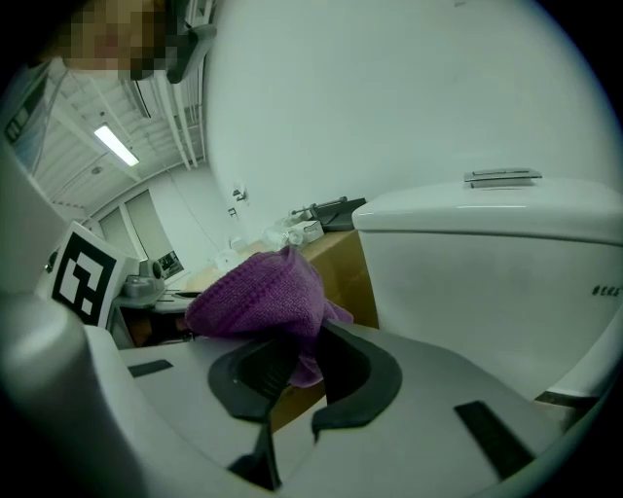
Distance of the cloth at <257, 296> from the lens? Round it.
0.08 m
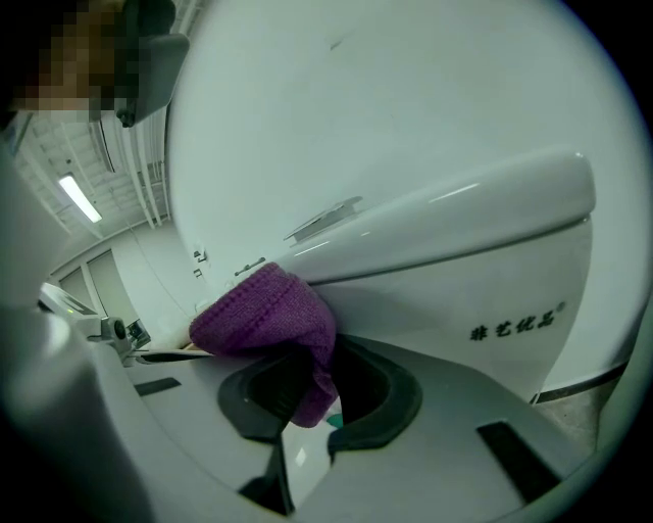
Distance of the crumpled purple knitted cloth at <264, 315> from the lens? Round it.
0.08 m
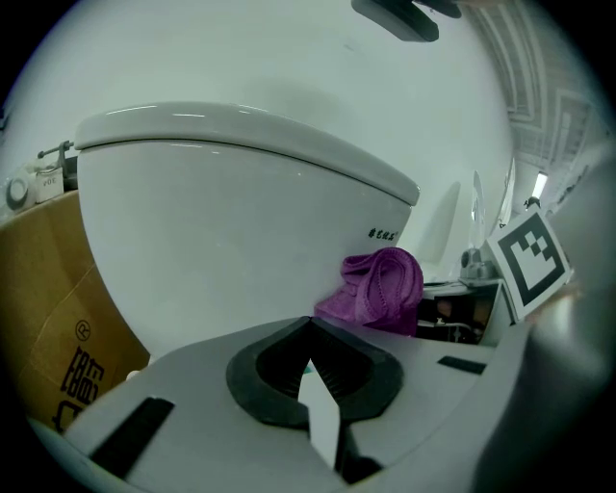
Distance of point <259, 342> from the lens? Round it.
0.07 m
